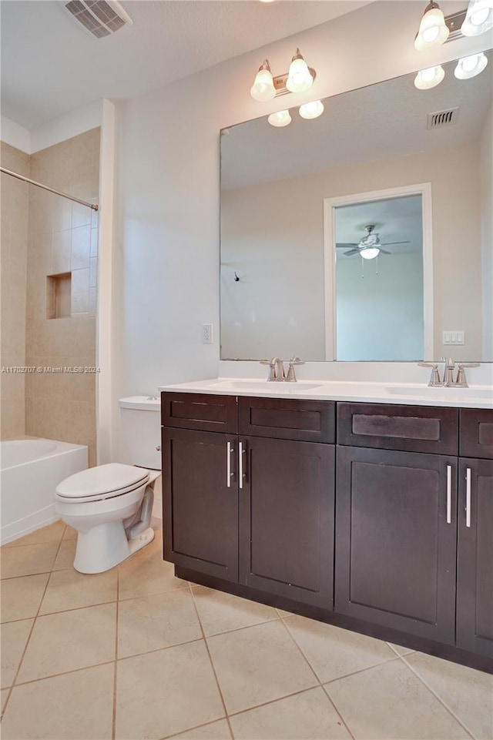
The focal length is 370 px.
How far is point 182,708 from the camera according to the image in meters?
1.04

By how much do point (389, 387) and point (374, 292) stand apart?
1.53 ft

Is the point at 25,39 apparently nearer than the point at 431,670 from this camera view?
No

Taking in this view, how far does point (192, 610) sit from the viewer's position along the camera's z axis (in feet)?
4.76

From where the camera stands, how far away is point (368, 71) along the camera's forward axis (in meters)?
1.71

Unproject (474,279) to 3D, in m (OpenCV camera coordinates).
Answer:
(0.96, -0.38, 1.53)

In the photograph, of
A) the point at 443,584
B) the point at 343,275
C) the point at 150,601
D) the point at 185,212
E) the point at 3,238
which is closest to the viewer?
the point at 443,584

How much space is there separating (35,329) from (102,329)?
795mm

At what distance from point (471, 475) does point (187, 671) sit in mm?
1077

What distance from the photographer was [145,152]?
2359mm

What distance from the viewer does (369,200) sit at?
5.65ft

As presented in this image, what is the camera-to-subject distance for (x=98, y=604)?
58.2 inches

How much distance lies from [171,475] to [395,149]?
1782 mm

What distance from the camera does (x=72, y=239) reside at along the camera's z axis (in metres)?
2.69

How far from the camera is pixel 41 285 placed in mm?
2867

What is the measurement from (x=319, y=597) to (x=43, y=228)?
10.1ft

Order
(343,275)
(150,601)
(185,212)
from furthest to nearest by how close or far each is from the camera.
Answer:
(185,212) > (343,275) > (150,601)

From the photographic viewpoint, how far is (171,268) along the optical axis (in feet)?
7.43

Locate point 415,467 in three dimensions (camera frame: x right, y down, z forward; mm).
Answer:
(540, 310, 1167)

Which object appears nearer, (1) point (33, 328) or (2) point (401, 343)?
(2) point (401, 343)

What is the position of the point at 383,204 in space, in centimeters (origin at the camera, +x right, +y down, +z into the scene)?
(63, -77, 169)

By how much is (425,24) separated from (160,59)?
1.39 metres

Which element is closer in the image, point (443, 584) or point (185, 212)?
point (443, 584)
